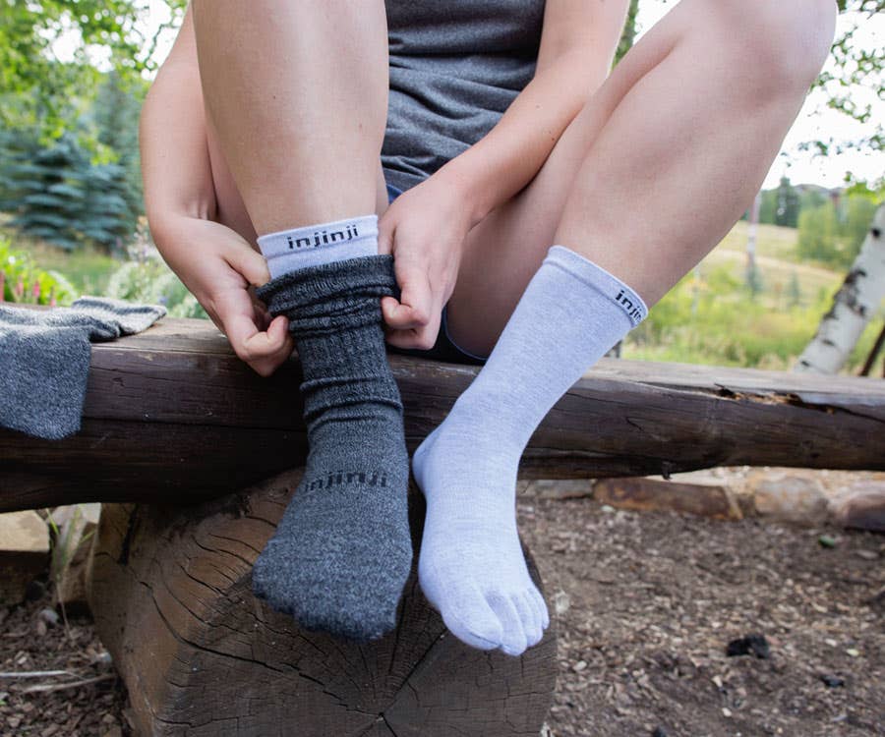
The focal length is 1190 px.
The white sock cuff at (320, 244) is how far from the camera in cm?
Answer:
around 91.0 cm
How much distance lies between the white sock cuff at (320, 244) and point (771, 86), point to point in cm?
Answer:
around 37.2 cm
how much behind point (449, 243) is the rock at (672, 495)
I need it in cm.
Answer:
around 110.7 cm
